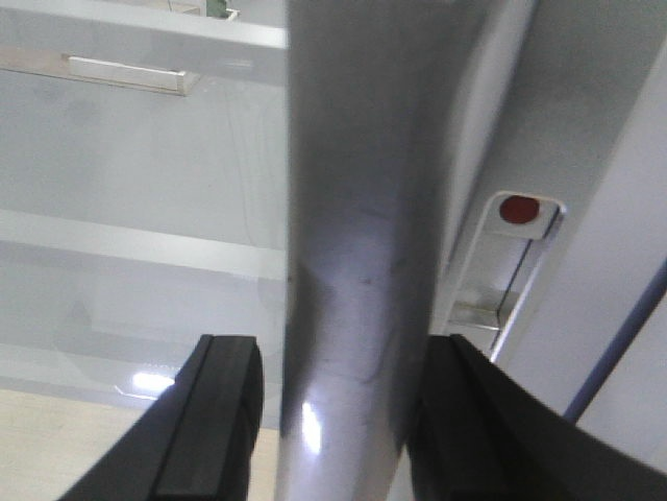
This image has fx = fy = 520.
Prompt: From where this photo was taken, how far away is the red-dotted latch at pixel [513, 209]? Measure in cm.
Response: 19.0 cm

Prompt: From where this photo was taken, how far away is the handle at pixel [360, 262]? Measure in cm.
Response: 7.0 cm

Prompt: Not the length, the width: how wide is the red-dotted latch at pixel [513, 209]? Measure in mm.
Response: 24 mm

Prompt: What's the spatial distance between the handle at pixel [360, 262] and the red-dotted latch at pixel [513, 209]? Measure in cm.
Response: 13.6 cm

